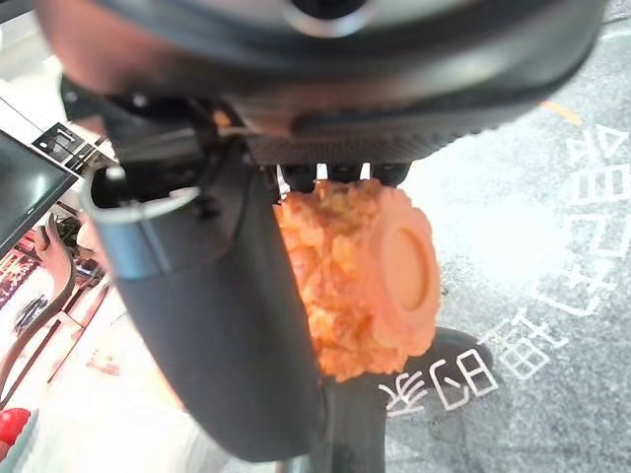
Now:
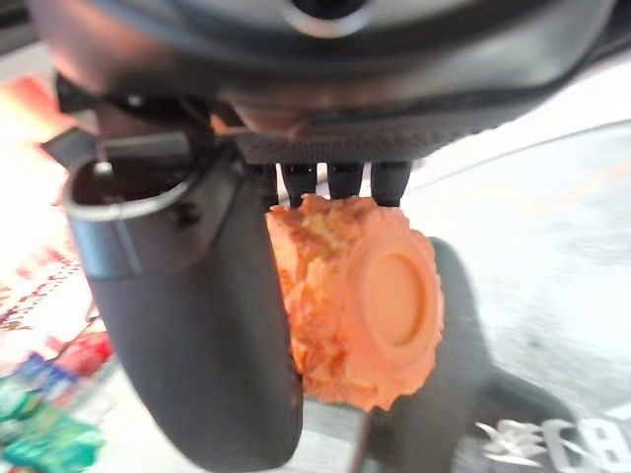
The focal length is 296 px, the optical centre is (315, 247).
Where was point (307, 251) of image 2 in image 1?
moved
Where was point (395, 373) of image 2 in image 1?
moved
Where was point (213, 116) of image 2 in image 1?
on the gripper
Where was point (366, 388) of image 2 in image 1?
moved
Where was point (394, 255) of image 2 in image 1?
moved
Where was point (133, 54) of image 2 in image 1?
on the gripper
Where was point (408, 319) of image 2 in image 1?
moved
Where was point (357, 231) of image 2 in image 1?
moved
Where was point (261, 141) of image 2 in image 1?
on the gripper
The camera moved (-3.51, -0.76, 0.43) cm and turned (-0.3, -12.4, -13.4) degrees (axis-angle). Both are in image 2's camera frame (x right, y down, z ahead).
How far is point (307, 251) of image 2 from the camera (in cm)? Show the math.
In image 1: it moved, so can't triangulate
Depth by eye ≈ 9.7 cm
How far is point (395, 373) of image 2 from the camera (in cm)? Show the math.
In image 1: it moved, so can't triangulate
Depth by eye ≈ 10.0 cm
